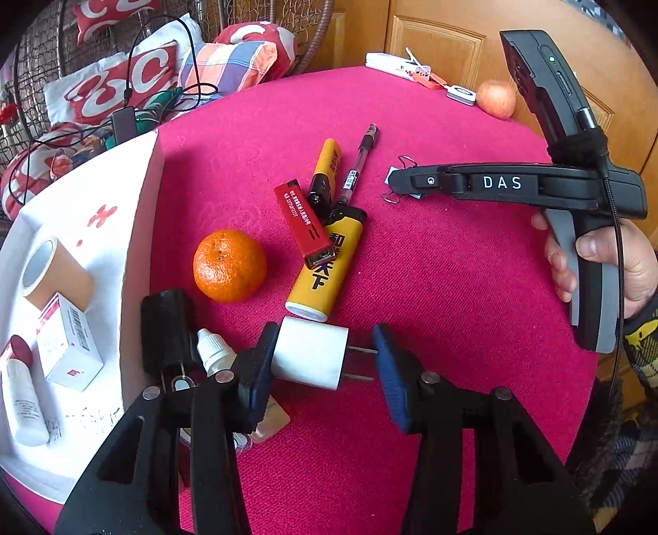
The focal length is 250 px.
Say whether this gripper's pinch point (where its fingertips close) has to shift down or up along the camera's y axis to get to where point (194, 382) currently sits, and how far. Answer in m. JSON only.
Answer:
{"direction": "down", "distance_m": 0.020}

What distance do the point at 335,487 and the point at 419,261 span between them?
5.42 inches

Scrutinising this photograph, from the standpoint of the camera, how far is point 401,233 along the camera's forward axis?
0.166m

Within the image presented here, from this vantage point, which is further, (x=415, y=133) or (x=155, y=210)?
(x=415, y=133)

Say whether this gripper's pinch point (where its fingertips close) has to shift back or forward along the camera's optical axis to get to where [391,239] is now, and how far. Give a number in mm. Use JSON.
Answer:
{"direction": "forward", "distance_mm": 33}

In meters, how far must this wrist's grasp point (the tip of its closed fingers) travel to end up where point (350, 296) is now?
0.026

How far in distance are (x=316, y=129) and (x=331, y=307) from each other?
21.2 cm

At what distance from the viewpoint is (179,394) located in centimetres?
6.8

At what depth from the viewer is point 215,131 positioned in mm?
253

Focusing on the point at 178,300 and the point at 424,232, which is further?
the point at 424,232

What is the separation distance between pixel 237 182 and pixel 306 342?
154 mm

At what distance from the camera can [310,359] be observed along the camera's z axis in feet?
0.311

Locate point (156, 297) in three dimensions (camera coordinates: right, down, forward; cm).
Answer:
(-8.9, 1.5, 11.3)

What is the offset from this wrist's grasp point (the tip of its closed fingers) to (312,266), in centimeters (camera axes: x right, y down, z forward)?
(-0.6, -3.7, 0.3)

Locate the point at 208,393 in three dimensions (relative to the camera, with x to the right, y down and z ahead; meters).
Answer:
(-0.036, 0.038, 0.066)

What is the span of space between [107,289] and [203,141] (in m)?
0.194

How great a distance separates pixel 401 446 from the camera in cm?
9.5

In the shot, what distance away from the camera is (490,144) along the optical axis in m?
0.266

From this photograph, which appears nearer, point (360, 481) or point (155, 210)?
point (360, 481)

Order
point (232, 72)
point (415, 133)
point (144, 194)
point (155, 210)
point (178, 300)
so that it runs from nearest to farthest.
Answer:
1. point (178, 300)
2. point (144, 194)
3. point (155, 210)
4. point (415, 133)
5. point (232, 72)

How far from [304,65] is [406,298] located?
50.8cm

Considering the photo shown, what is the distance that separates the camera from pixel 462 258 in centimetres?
15.7

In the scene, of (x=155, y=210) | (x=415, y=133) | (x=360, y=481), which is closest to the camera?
(x=360, y=481)

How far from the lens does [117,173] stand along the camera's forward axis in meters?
0.194

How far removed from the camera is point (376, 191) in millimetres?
190

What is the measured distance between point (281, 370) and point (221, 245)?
0.224 ft

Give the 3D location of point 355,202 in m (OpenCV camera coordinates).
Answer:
(0.022, -0.050, 0.182)
